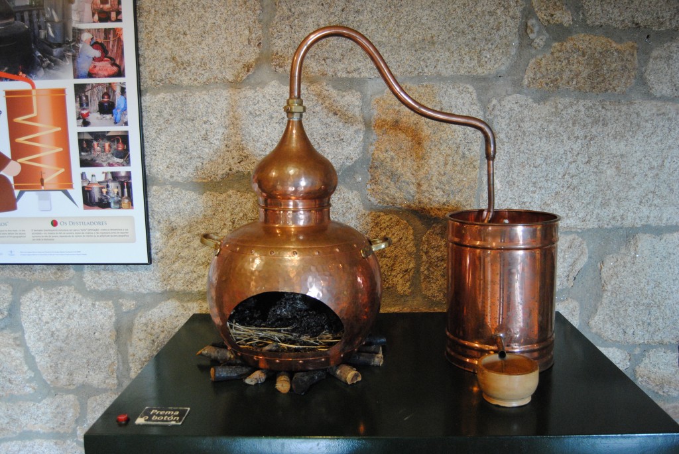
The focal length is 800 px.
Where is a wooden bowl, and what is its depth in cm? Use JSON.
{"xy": [507, 378], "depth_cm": 157.1}
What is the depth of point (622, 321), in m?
2.209
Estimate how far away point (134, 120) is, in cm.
212.1
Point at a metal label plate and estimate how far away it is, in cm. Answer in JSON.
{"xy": [162, 416], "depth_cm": 157.1}
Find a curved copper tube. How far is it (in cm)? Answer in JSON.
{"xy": [396, 93], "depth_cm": 181.7}
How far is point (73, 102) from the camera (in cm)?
212.0
